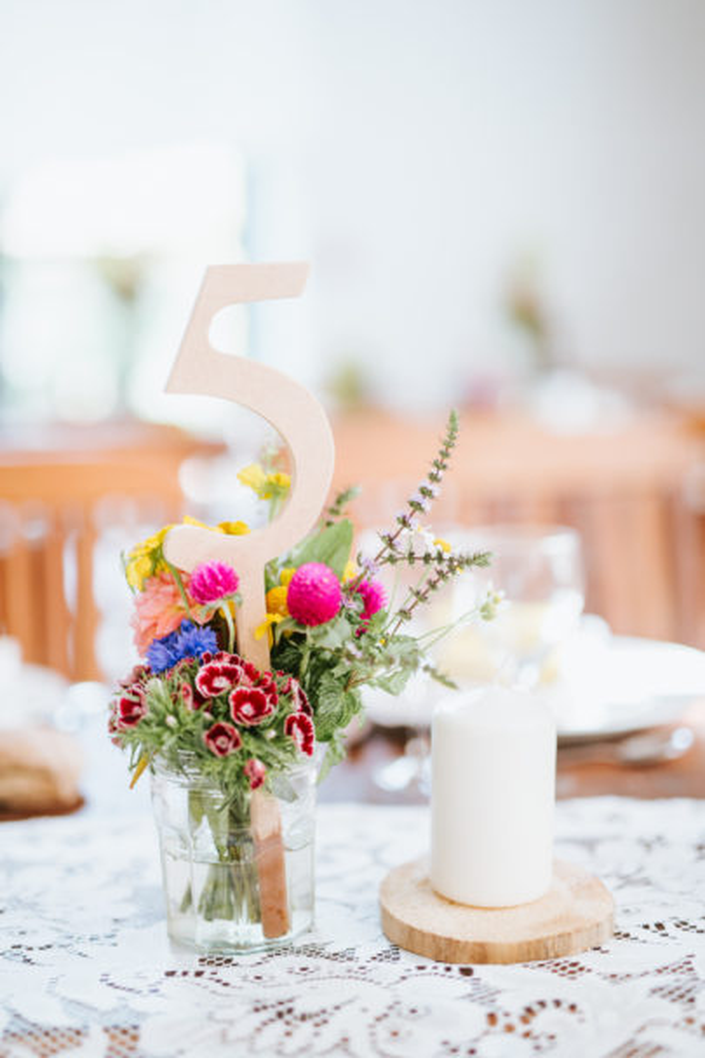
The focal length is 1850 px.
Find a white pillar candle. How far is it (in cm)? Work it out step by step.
Position in the image: (493, 799)
Edge pixels: (490, 905), (496, 688)
Apparent size = √((496 - 490)² + (905 - 688)²) = 217 px
Real size ≈ 11.4 cm
Distance = focal length · real size / apparent size = 1850 · 11.4 / 217 = 97.2 cm
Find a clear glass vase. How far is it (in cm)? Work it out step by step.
Position in the image: (234, 858)
Edge pixels: (187, 754), (263, 949)
Apparent size = √((263 - 187)² + (949 - 754)²) = 209 px
Real size ≈ 10.7 cm
Distance = focal length · real size / apparent size = 1850 · 10.7 / 209 = 94.7 cm
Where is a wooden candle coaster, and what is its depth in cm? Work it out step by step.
Position in the image: (500, 926)
Edge pixels: (382, 917), (613, 921)
Apparent size = √((613 - 382)² + (921 - 917)²) = 231 px
Real size ≈ 11.9 cm
Distance = focal length · real size / apparent size = 1850 · 11.9 / 231 = 95.3 cm
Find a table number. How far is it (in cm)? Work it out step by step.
Position in the image: (274, 535)
Edge pixels: (248, 268), (274, 937)
Apparent size = √((274 - 248)² + (937 - 268)²) = 670 px
Real size ≈ 34.3 cm
Distance = focal length · real size / apparent size = 1850 · 34.3 / 670 = 94.7 cm
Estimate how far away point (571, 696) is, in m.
1.34
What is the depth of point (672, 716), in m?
1.29
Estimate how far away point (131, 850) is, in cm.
112.8
